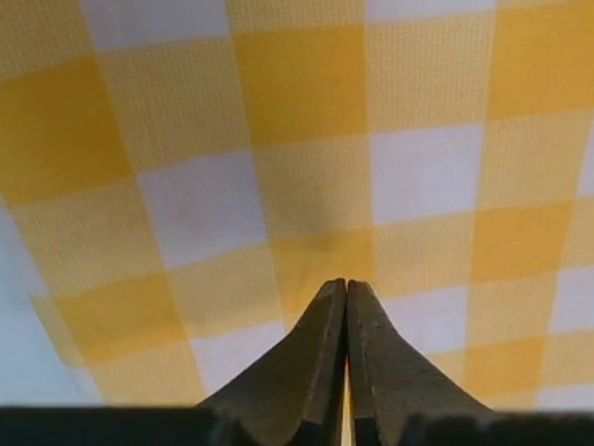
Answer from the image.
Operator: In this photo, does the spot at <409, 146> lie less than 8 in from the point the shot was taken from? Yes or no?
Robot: Yes.
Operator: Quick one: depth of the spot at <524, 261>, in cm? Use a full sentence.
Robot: The spot at <524, 261> sits 16.1 cm from the camera.
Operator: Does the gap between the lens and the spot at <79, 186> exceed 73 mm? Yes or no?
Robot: Yes.
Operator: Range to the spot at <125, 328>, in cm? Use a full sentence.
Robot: The spot at <125, 328> has a depth from the camera of 16.5 cm.
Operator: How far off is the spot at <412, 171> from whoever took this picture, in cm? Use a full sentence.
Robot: The camera is separated from the spot at <412, 171> by 14.2 cm.
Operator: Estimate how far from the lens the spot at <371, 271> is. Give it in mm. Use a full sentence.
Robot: The spot at <371, 271> appears at a camera distance of 159 mm.
